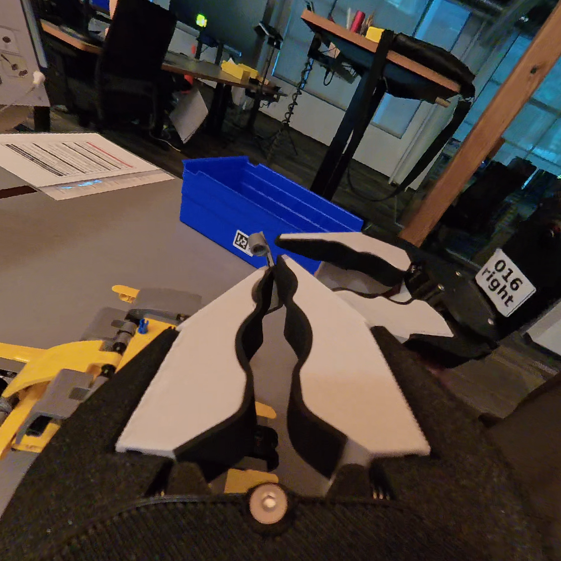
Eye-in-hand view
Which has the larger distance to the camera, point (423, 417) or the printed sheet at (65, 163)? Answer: the printed sheet at (65, 163)
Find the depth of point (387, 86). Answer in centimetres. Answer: 182.4 centimetres
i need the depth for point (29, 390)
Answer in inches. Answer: 6.7 inches
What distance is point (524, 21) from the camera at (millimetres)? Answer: 4500 millimetres
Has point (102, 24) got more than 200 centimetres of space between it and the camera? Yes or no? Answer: yes
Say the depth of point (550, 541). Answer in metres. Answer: 0.197 metres
